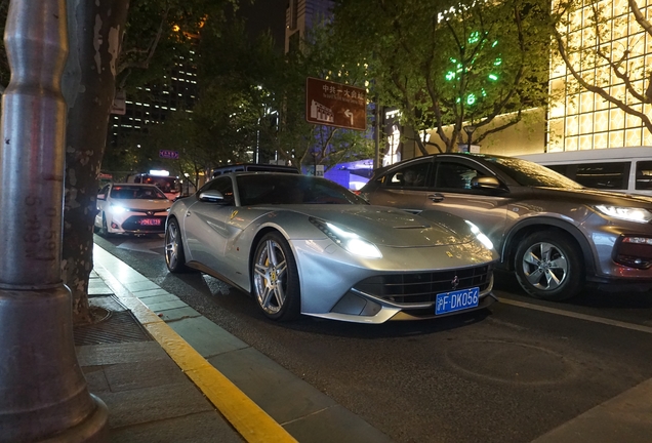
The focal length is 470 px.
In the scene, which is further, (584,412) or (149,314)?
(149,314)

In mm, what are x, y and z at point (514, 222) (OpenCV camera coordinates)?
(2067, 6, 5203)

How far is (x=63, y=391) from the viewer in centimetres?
185

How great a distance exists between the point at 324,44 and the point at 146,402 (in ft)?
66.5

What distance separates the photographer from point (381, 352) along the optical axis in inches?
136

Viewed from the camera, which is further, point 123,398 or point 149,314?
point 149,314

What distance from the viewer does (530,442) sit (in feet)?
7.42

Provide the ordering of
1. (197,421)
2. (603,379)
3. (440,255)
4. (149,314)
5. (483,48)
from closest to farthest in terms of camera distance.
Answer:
(197,421) < (603,379) < (440,255) < (149,314) < (483,48)

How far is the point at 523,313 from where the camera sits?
4.44 metres

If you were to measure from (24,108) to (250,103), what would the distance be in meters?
21.6

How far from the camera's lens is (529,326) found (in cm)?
403

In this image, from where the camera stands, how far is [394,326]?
4.01 metres

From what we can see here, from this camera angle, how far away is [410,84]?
16.1m

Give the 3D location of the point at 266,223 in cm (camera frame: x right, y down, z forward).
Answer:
(-53, 1, 422)

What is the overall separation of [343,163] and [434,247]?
2947cm

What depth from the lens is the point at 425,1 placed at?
1157cm

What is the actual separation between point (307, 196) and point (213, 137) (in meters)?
28.2

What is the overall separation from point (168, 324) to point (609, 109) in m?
19.5

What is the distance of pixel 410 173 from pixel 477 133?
17503 millimetres

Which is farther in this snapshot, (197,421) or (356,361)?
(356,361)

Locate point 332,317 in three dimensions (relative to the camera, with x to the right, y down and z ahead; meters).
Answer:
(0.05, 0.73, 3.58)

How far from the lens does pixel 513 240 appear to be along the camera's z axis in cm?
532

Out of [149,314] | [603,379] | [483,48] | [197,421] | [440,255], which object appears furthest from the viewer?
[483,48]
